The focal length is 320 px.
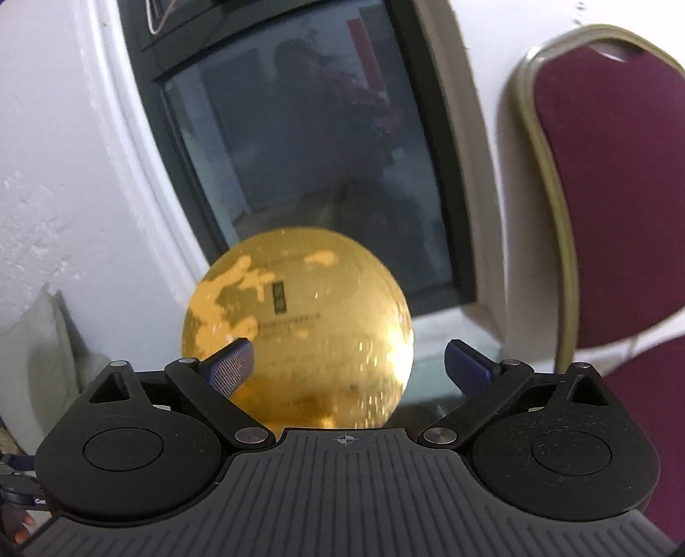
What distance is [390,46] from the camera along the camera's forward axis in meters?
0.381

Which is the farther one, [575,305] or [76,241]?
[76,241]

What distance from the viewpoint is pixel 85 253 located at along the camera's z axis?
0.494 m

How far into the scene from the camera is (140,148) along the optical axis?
0.446 m

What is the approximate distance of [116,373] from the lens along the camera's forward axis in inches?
2.86

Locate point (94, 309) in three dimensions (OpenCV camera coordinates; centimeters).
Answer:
(-57.4, 7.4, 54.6)

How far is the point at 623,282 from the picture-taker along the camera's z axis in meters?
0.312

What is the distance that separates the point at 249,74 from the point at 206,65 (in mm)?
92

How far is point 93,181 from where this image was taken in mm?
422

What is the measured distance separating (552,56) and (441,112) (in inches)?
7.52

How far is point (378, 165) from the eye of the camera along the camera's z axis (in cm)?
48.8

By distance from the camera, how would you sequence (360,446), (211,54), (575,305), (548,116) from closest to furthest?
(360,446), (548,116), (575,305), (211,54)

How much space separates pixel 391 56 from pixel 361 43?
0.166 feet

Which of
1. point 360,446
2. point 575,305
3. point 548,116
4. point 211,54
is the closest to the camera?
point 360,446

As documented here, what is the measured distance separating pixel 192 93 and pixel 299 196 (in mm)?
286

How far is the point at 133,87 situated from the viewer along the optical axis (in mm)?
391

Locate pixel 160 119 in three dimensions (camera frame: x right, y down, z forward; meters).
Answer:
(-0.359, -0.298, 0.474)

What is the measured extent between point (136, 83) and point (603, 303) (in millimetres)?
819

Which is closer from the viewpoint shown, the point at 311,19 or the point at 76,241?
the point at 311,19

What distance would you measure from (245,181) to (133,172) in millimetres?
210

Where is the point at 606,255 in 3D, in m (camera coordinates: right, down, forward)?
(0.323, -0.027, 0.306)

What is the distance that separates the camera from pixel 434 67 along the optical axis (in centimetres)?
36.5
